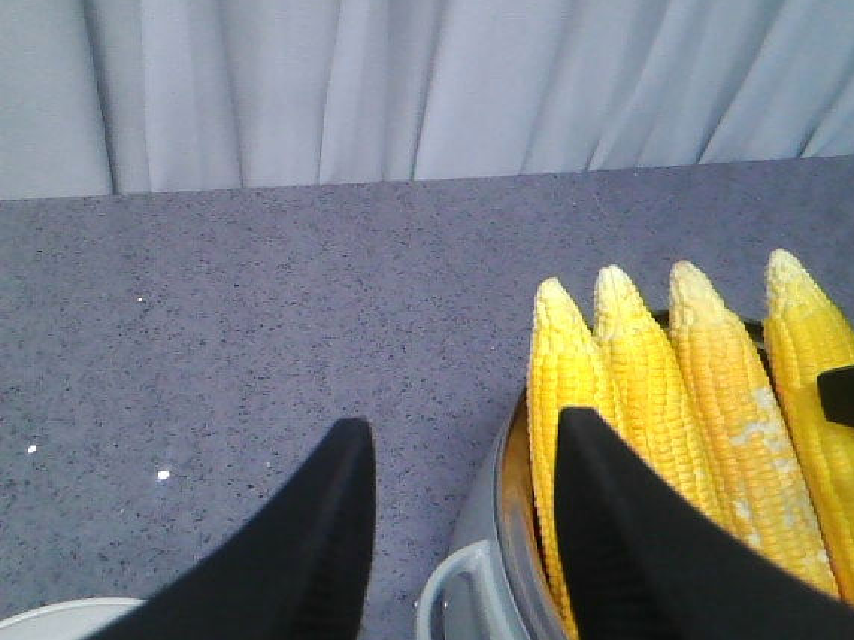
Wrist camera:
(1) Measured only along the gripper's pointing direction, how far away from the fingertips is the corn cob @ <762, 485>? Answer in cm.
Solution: Roughly 17.3 centimeters
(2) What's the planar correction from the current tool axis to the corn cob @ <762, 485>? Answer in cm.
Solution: 13.8 centimeters right, 13.8 centimeters down
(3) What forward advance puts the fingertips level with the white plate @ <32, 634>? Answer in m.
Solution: Roughly 0.149 meters
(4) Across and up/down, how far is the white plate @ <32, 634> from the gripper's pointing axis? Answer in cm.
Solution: 18.7 centimeters left, 19.6 centimeters down
